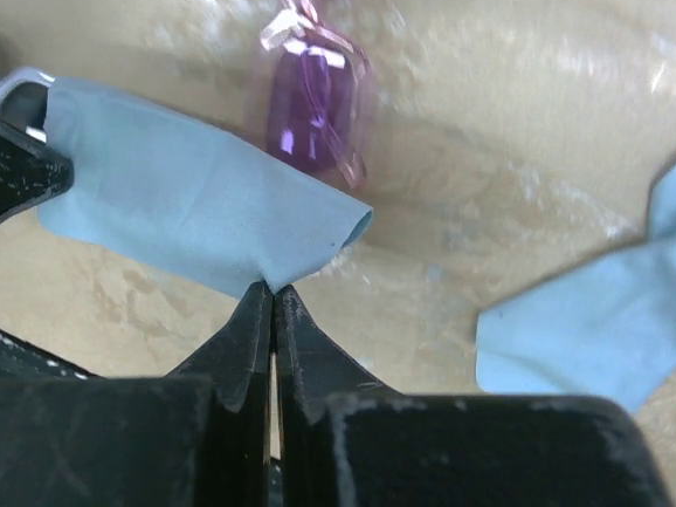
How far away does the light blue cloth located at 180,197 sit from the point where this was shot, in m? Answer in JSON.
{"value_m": 0.167}
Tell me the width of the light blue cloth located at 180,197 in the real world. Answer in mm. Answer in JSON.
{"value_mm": 52}
